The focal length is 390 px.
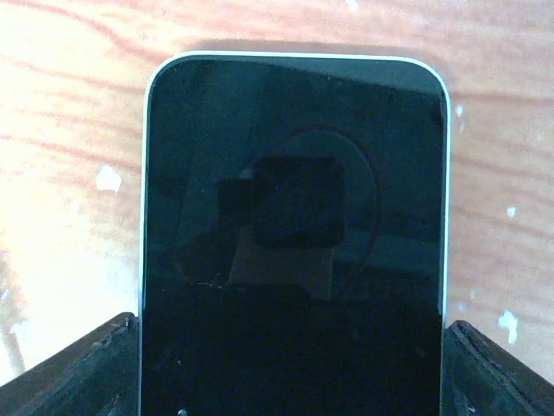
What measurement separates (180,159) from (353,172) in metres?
0.040

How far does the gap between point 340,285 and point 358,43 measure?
2.34 inches

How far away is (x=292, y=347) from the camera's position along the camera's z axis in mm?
92

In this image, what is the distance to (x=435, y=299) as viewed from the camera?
0.090m

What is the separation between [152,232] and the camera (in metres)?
0.093

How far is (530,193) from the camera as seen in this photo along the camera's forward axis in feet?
0.317

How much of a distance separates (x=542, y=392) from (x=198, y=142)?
0.081m

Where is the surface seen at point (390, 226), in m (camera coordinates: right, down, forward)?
(0.026, 0.004, 0.090)

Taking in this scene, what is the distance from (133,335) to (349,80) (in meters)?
0.078

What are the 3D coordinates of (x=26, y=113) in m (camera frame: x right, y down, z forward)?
(-0.065, -0.024, 0.101)

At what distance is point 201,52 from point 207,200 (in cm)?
3.7

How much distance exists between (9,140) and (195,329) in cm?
6.9

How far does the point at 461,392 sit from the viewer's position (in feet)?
0.272

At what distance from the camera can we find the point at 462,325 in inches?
3.40

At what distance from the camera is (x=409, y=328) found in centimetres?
9.1

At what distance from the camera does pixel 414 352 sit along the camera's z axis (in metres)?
0.091

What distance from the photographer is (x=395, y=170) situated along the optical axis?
90 mm

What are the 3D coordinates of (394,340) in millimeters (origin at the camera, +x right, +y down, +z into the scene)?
(28, 31, 91)
